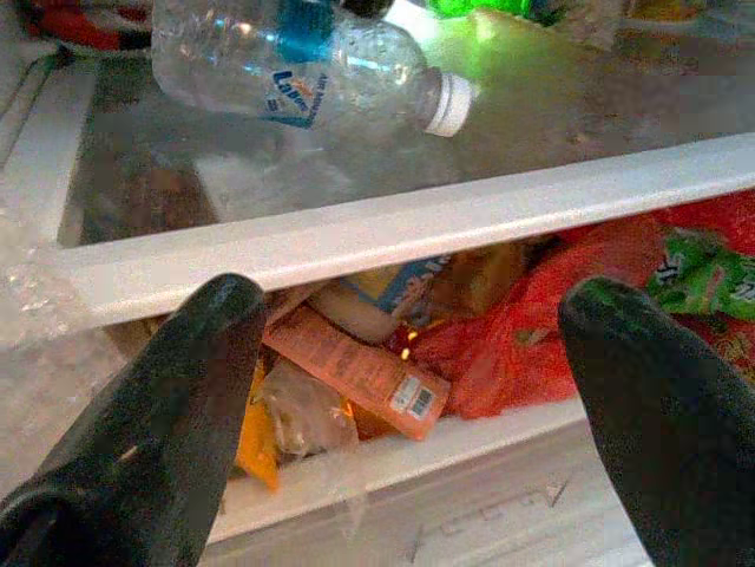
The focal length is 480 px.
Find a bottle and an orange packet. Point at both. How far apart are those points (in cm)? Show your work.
Bottle: pixel (300, 64), depth ~ 21.0 cm
Orange packet: pixel (392, 389), depth ~ 35.0 cm
Offset in the image plane ~ 17.9 cm
Depth offset = 35.0 - 21.0 = 14.0 cm
Straight-line distance = sqrt(offset in the image plane**2 + depth offset**2) = sqrt(17.9**2 + 14.0**2) = 22.7 cm
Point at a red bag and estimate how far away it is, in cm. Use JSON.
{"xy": [501, 359], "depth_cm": 36.6}
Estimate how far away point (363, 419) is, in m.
0.357
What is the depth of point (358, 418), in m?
0.357
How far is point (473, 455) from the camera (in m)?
0.383
